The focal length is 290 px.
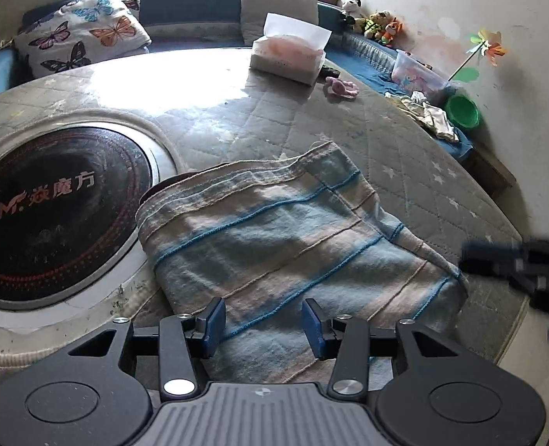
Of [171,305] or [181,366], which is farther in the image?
[171,305]

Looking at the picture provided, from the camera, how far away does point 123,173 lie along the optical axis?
255 millimetres

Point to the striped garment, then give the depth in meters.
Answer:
[285,241], 0.199 meters

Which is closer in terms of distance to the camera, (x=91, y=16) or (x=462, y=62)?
(x=91, y=16)

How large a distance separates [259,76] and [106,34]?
3.841 feet

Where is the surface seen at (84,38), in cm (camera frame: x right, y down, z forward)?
(-88.9, -89.3, 94.3)

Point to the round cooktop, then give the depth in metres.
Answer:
(44, 218), 0.201 metres

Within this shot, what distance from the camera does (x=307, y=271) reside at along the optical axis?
19.2 cm

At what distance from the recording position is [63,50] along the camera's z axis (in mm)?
894

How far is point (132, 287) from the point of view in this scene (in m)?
0.18

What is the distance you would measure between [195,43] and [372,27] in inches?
53.80

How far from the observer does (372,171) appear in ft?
1.14

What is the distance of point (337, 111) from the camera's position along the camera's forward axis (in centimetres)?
43.8

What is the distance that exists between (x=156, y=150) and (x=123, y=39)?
1306 millimetres

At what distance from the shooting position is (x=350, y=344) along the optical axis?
0.269ft

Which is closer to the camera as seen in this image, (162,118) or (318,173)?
(318,173)

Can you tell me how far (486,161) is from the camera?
53.37 inches

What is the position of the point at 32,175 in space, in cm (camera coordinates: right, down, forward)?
(-25.7, -5.4, 22.6)

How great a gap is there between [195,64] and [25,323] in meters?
0.47
